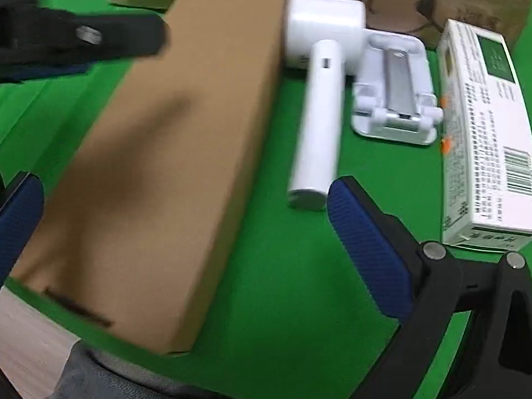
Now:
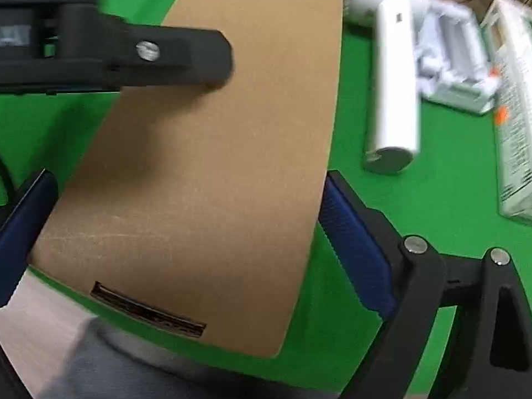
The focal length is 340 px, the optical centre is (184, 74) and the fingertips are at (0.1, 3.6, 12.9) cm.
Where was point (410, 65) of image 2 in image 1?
[333, 108]
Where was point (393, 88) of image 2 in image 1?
[311, 132]
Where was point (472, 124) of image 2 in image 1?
[416, 155]
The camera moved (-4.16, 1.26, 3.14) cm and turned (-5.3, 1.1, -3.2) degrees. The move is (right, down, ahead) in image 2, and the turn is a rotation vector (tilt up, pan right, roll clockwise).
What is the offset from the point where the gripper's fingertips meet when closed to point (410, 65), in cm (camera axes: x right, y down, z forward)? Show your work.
In image 1: (333, 108)
Lens distortion: too large to triangulate
Estimated depth: about 15.8 cm
Right of the camera: about 12.6 cm
Down from the camera: about -0.5 cm
From the fingertips = (right, down, depth) - fingertips = (12.6, -0.5, 15.8) - (0.1, 3.6, 12.9) = (12.5, -4.1, 2.9) cm
Between the fingers? no
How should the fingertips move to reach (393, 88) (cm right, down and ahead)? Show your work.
In image 1: (311, 132)
Lens distortion: too large to triangulate
Estimated depth: about 15.2 cm
Right of the camera: about 10.8 cm
Down from the camera: about 0.7 cm
From the fingertips = (right, down, depth) - fingertips = (10.8, 0.7, 15.2) - (0.1, 3.6, 12.9) = (10.7, -2.9, 2.3) cm
Between the fingers? no
